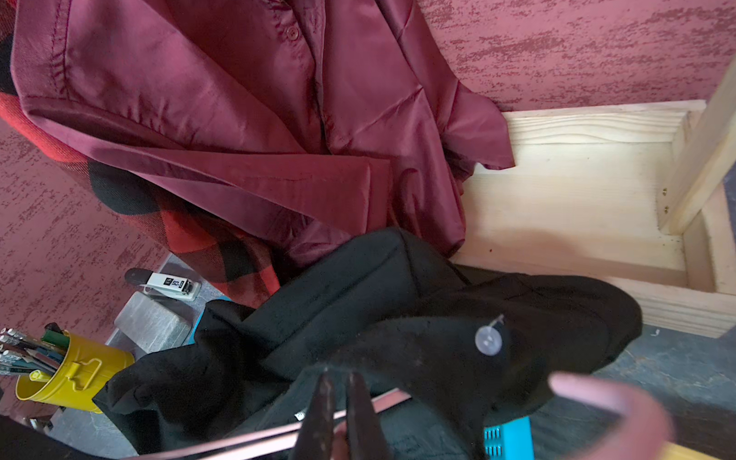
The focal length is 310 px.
Could you tell me how far apart the surface at column 357, row 234 and the surface at column 350, row 204 really are?
a: 3.0 centimeters
b: 1.8 centimeters
c: 1.1 centimeters
d: 0.7 centimeters

a: 3.0 centimeters

For the log: distance between the surface at column 248, row 129 and the surface at column 505, row 236?
a: 33.5 centimeters
b: 20.2 centimeters
c: 12.2 centimeters

a: 33.5 centimeters

distance from camera to the surface at column 248, row 129?
a: 23.6 centimeters
b: 46.6 centimeters

a: 23.6 centimeters

need distance the surface at column 236, row 33 to the surface at column 337, row 234
a: 19.4 centimeters
b: 44.4 centimeters
c: 67.1 centimeters
d: 29.3 centimeters

a: 19.4 centimeters

